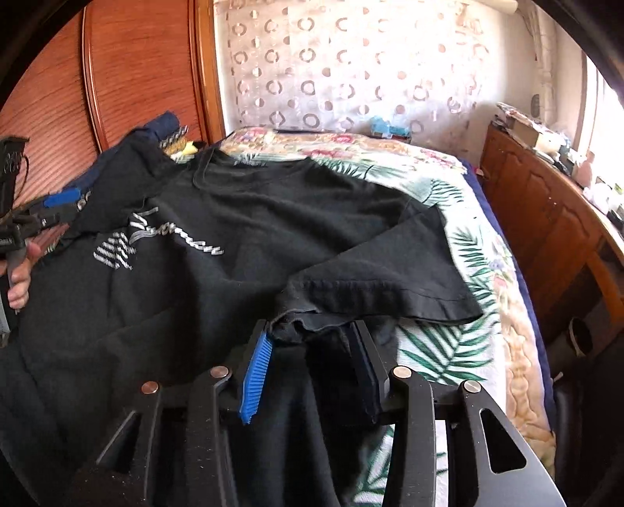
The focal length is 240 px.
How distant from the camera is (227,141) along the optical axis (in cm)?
126.8

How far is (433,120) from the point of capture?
1.503 meters

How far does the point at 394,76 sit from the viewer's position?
54.51 inches

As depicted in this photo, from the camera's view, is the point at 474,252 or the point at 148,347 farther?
the point at 474,252

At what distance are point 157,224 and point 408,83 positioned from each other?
2.033 meters

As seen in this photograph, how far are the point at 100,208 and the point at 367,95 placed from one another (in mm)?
1993

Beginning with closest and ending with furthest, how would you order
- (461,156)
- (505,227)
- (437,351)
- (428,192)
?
1. (437,351)
2. (428,192)
3. (505,227)
4. (461,156)

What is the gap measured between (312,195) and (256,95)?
7.271 feet

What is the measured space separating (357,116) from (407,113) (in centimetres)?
41.2

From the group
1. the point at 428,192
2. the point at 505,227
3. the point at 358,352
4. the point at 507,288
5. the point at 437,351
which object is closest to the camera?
the point at 358,352

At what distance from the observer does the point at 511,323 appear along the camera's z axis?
16.95 inches

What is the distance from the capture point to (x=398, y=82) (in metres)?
1.409

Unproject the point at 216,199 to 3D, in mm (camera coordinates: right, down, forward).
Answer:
(-104, -86, 269)

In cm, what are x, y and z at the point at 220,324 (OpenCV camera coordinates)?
(-5.1, 3.0, 14.1)

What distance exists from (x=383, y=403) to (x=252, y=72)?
2.450 metres

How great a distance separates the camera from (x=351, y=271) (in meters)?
0.143

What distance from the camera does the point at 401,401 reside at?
68 mm

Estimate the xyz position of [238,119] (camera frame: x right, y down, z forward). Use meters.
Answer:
(-0.654, -1.481, 2.023)

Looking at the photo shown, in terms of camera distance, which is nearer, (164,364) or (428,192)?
(164,364)

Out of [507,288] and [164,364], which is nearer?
[164,364]

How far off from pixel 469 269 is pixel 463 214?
0.098 metres

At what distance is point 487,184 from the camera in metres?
1.450

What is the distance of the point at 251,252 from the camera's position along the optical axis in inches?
7.66
